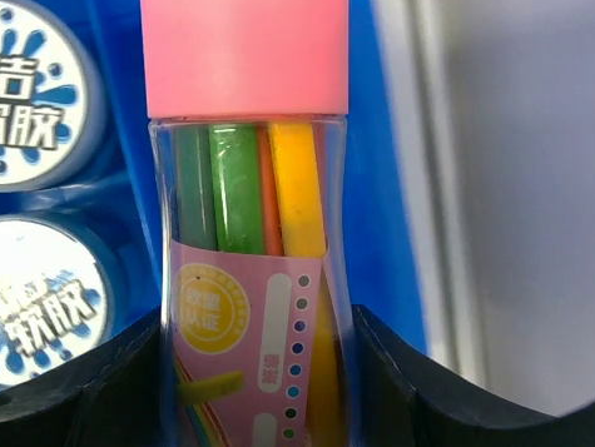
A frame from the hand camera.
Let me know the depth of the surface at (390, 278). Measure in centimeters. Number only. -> 17.7
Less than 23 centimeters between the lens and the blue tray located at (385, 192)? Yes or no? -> yes
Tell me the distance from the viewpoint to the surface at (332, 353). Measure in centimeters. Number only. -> 10.7
